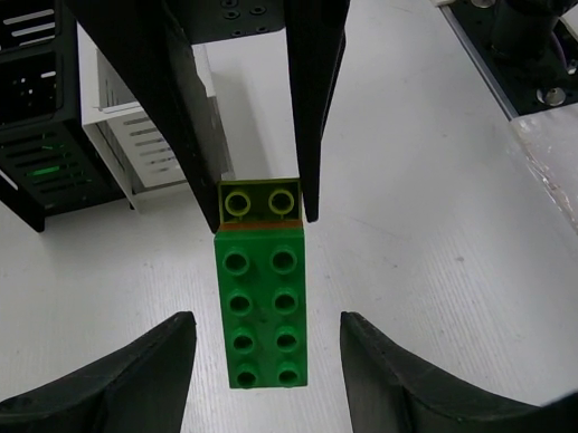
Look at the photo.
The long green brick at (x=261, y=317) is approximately 3 centimetres in width.
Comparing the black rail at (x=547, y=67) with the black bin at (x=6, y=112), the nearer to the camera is the black bin.
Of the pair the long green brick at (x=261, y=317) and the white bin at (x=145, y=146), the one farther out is the white bin.
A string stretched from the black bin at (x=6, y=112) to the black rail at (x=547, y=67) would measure 57 centimetres.
